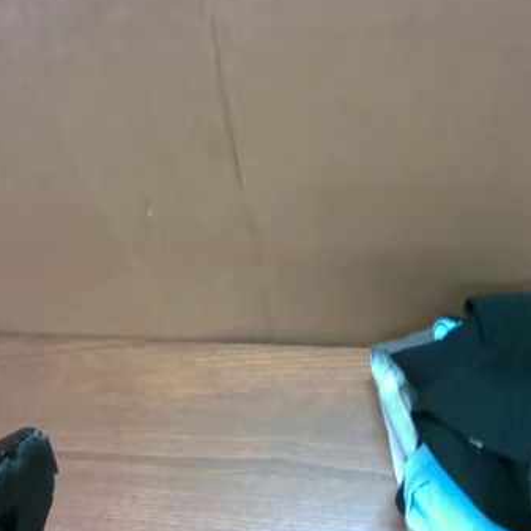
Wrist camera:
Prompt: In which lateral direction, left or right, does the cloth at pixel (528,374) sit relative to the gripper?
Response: right

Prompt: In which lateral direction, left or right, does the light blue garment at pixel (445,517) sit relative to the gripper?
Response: right

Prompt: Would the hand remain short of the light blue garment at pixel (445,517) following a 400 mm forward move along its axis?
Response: no

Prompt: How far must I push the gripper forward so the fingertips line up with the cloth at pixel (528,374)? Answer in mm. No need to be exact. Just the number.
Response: 278

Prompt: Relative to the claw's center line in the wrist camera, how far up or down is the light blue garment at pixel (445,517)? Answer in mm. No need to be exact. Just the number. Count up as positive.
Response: -286

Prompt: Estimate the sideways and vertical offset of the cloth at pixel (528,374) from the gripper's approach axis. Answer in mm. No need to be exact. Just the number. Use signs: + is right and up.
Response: [195, -183]

